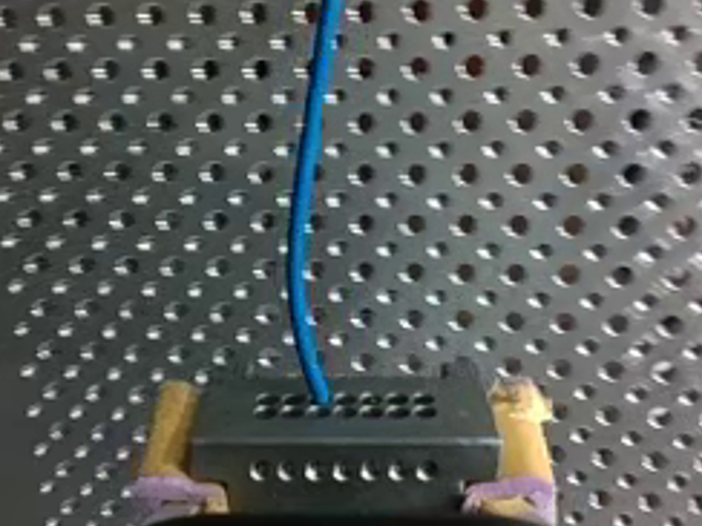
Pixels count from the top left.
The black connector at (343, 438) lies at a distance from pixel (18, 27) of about 0.28 metres.
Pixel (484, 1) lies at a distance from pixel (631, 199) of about 0.09 metres.
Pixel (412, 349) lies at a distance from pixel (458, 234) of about 0.05 metres.
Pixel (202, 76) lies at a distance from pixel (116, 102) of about 0.04 metres.
